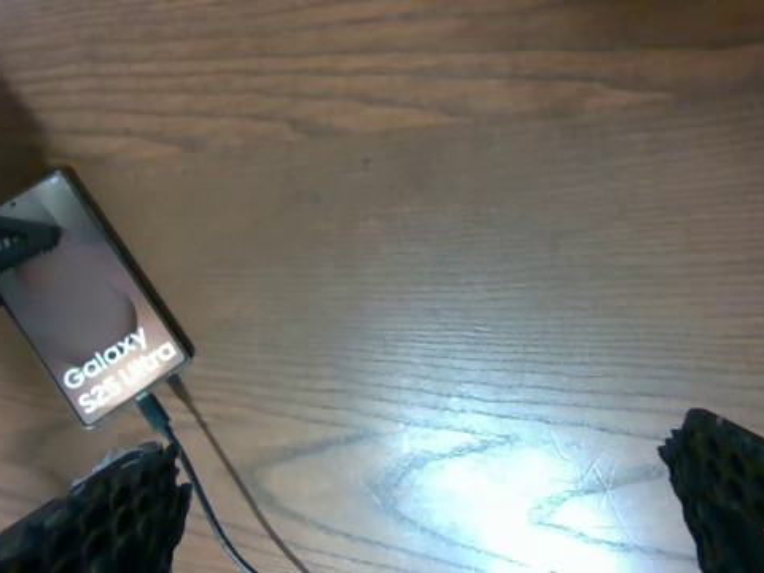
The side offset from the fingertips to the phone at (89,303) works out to 21.9 centimeters left.
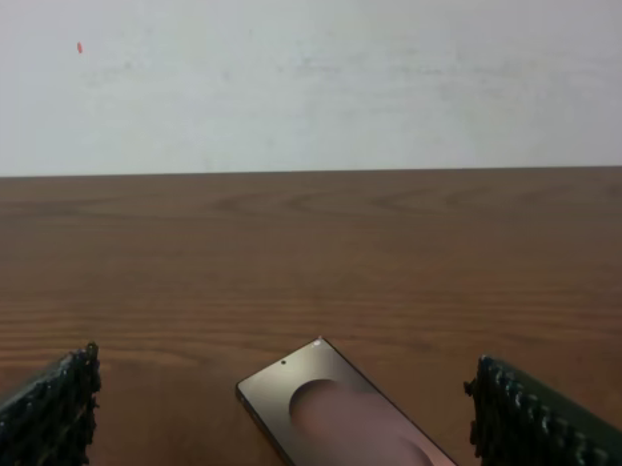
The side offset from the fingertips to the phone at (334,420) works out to 2.5 centimeters right.
